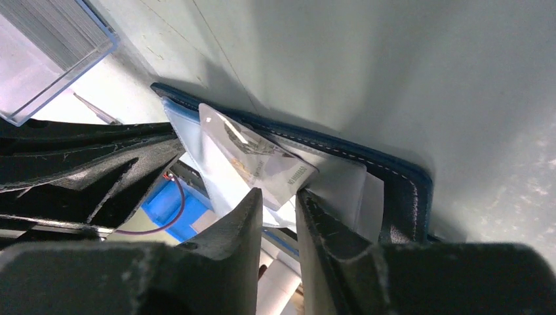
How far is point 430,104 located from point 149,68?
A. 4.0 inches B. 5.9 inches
B.

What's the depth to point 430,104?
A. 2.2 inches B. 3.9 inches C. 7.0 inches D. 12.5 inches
A.

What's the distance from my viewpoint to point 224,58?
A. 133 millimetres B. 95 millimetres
B.

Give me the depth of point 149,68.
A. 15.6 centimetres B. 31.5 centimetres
A.

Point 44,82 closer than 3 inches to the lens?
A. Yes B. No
B.

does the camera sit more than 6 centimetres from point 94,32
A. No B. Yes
B.

